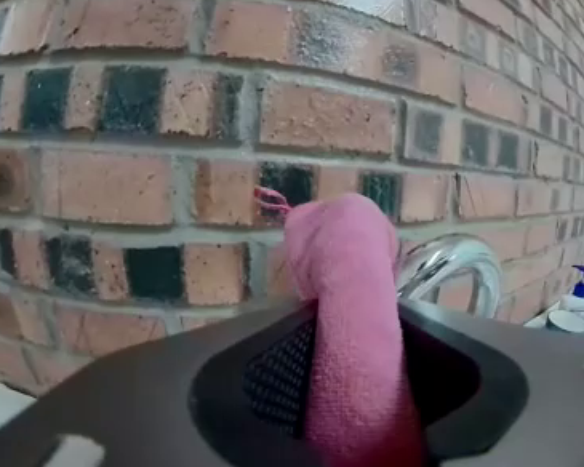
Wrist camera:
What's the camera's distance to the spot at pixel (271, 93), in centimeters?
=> 15.5
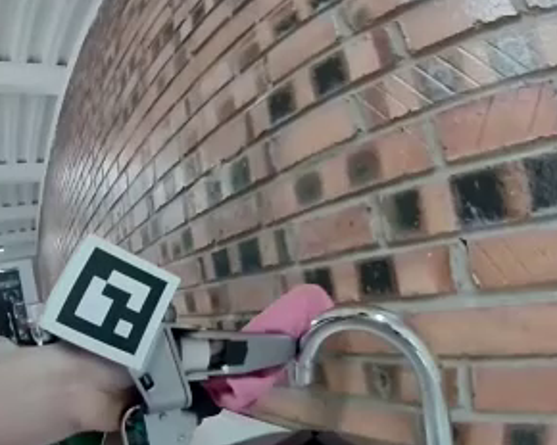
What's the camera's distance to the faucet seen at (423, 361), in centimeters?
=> 18.1
